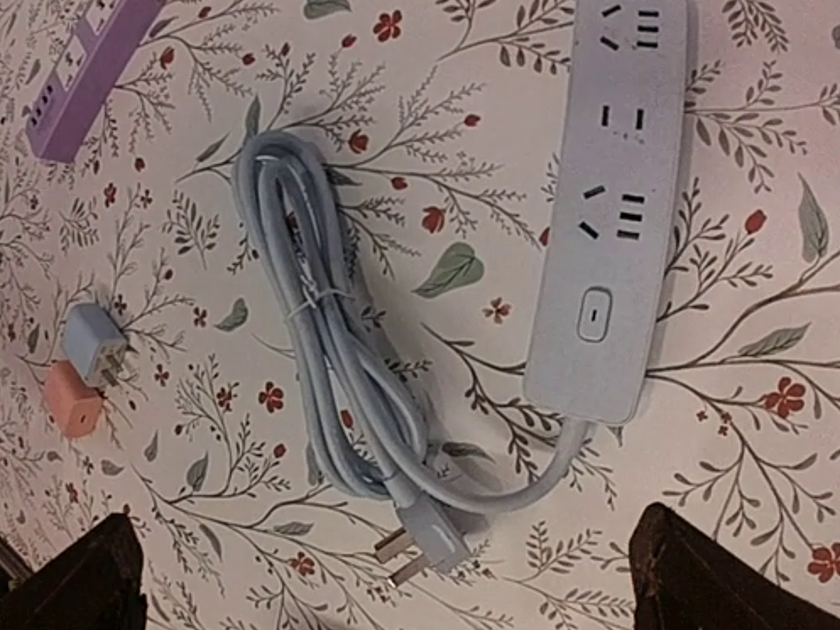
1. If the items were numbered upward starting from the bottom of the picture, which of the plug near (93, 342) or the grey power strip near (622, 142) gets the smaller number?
the plug
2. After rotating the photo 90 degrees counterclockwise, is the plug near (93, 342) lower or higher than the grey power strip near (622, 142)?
lower
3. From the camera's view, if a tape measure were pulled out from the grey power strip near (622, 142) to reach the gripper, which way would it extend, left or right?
left
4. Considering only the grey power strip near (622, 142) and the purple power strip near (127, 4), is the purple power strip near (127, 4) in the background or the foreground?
the background
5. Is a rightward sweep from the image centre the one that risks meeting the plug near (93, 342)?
no
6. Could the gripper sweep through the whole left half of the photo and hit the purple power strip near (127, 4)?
yes
